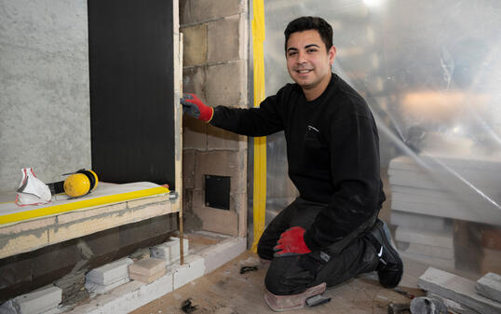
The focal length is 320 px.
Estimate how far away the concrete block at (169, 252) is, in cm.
164.6
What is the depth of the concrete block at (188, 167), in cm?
225.6
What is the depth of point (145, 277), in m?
1.457
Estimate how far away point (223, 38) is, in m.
2.066
